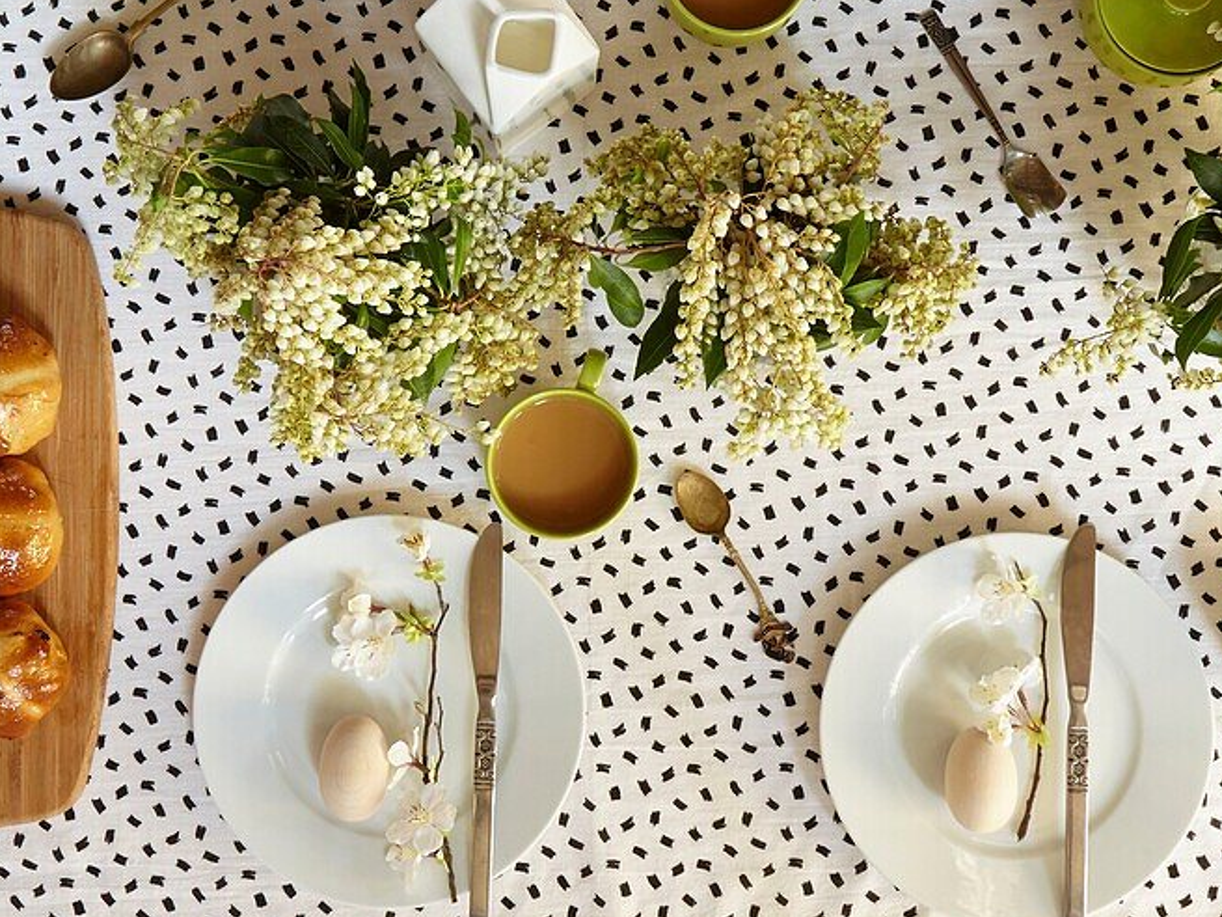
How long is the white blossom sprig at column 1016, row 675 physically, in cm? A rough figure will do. Looks like 15 cm.
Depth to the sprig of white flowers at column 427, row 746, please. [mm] About 1012 mm from the camera.
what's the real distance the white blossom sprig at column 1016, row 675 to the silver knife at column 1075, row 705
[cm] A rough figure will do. It's about 4 cm.
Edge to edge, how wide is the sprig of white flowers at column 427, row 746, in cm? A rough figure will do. roughly 6 cm
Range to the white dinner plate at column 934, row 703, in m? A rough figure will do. It's roughly 1.01 m from the lens.
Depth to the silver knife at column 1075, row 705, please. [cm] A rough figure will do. Around 99 cm.
